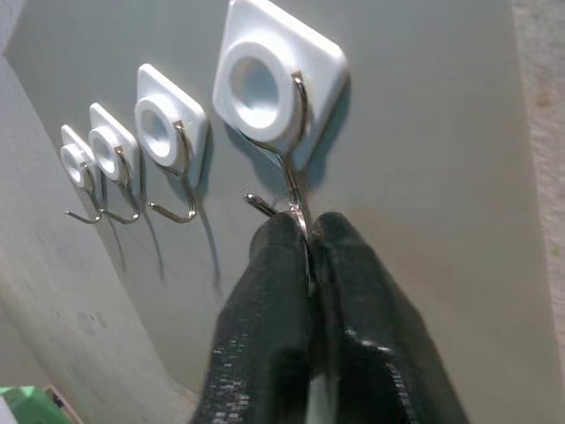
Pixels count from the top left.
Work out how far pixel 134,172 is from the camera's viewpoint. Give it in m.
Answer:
0.183
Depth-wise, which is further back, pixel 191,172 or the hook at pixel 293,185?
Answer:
pixel 191,172
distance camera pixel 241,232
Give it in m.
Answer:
0.147
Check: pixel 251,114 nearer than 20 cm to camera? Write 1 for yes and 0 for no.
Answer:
1
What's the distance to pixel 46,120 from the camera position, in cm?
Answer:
24.2
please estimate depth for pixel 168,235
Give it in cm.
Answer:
19.2
